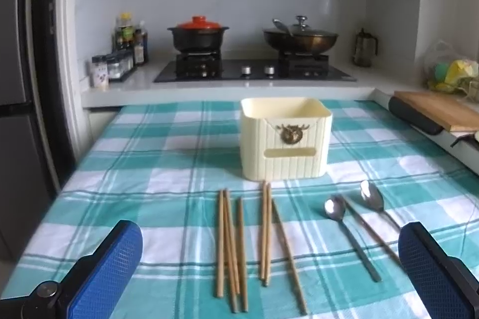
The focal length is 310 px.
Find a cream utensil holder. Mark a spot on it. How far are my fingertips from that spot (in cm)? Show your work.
Where the fingertips would meet: pixel (268, 216), depth ≈ 13.1 cm
Cream utensil holder: pixel (286, 133), depth ≈ 53.5 cm
Ahead = object depth - fingertip depth = 53.5 - 13.1 = 40.4 cm
Right of the fingertips ≈ 3.1 cm
Down from the fingertips ≈ -4.0 cm
Total distance = √(ahead² + right² + down²) = √(40.4² + 3.1² + (-4.0)²) = 40.7 cm
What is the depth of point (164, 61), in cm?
139.1
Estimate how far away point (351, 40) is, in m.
1.56
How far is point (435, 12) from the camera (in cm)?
106.2
